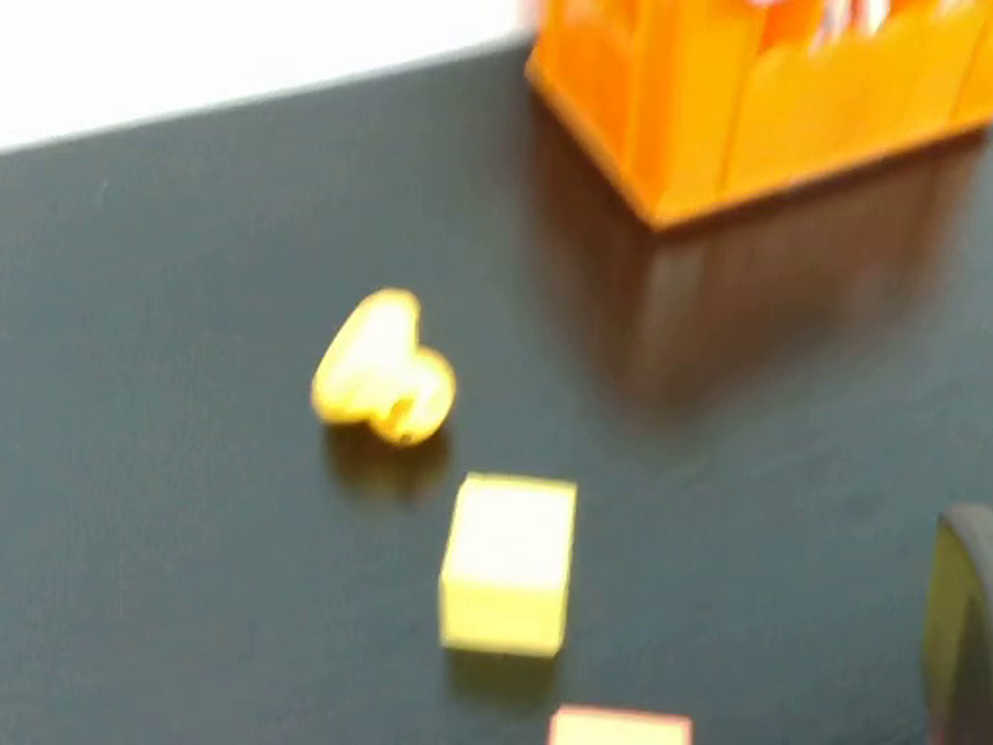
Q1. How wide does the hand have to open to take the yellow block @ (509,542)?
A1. 0.039 meters

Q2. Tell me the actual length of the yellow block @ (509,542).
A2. 0.055 meters

